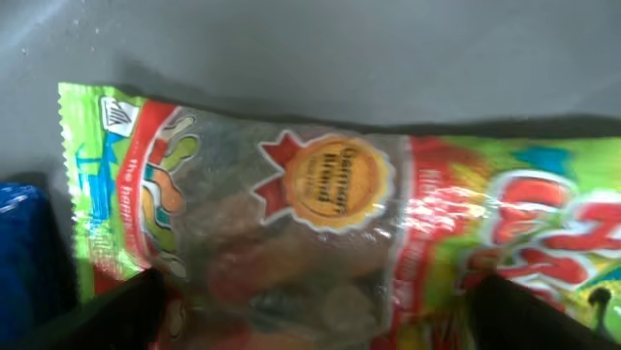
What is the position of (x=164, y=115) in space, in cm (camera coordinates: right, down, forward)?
(-4.3, -1.8, 9.2)

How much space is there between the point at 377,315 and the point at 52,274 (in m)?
0.105

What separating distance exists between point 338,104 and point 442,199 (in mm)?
44

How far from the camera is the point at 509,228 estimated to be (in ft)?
0.242

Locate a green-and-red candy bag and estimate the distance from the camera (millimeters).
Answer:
(320, 195), 79 millimeters

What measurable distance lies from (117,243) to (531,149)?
0.113 meters

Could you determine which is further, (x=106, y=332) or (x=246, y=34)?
(x=246, y=34)

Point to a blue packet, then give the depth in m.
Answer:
(19, 244), 0.096 m

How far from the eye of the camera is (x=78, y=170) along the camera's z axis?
0.095 metres

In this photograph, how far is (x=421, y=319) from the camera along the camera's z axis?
80 mm

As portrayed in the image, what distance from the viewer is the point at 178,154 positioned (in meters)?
0.088

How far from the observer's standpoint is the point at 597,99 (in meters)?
0.094

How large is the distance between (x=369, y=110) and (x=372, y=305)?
5.7 centimetres

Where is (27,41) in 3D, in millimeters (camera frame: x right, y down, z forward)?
(-94, -44, 103)

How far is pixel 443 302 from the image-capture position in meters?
0.080

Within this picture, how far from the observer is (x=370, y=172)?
0.254 feet

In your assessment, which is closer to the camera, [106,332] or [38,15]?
[106,332]

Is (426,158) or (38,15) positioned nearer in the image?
(426,158)

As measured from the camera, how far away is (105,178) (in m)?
0.092
